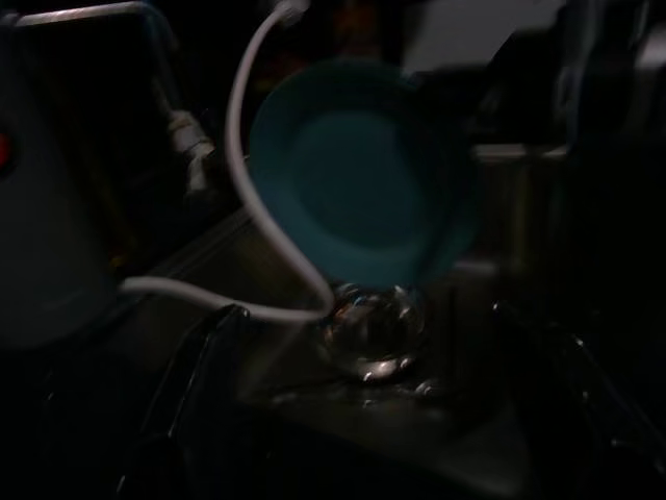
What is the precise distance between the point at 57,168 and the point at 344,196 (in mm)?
231

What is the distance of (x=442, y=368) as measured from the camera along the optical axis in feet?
1.591

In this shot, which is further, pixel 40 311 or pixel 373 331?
pixel 373 331

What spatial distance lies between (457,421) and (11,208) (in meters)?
0.416

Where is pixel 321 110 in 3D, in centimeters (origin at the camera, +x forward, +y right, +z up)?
(36.1, -1.4, 11.6)

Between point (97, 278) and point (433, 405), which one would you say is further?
point (433, 405)

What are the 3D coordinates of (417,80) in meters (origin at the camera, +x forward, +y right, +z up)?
(0.303, 0.058, 0.119)

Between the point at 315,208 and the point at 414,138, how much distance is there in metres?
0.121

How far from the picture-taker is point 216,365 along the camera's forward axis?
8.5 centimetres

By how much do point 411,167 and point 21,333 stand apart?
0.327 m

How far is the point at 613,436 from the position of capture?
6.2 centimetres

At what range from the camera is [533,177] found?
566 mm

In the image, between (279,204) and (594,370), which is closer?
(594,370)

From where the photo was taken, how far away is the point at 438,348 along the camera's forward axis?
20.23 inches

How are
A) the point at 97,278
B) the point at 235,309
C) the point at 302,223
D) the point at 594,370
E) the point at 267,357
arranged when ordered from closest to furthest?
the point at 594,370
the point at 235,309
the point at 97,278
the point at 302,223
the point at 267,357

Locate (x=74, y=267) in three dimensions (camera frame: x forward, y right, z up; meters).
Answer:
(0.326, -0.204, -0.016)

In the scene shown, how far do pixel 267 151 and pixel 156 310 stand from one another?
181mm

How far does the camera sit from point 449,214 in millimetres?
364

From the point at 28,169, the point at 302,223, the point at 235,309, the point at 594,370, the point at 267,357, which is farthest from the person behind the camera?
the point at 267,357

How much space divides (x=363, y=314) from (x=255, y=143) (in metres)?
0.278

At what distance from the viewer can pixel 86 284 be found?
0.337 metres

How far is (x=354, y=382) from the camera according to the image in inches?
19.28

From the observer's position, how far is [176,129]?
47.8 centimetres
